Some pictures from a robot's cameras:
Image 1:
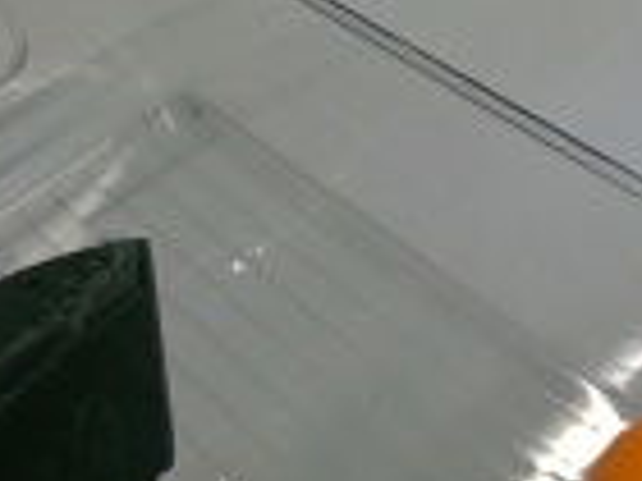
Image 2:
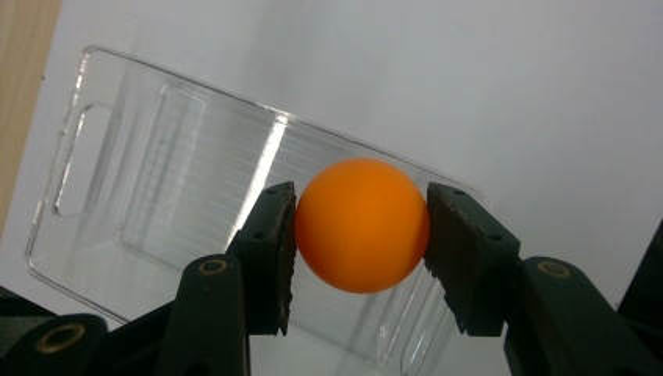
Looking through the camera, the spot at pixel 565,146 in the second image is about 24 centimetres away.
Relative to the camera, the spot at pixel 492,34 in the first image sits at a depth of 32 centimetres.
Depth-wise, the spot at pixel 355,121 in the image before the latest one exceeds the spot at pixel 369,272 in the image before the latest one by 4 centimetres.
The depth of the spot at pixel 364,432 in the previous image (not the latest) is 24 centimetres.
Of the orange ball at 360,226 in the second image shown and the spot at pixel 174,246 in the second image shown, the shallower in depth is the orange ball at 360,226 in the second image shown.
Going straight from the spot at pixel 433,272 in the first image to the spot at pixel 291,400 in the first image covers 5 centimetres.
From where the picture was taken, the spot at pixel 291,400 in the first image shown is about 25 centimetres away.
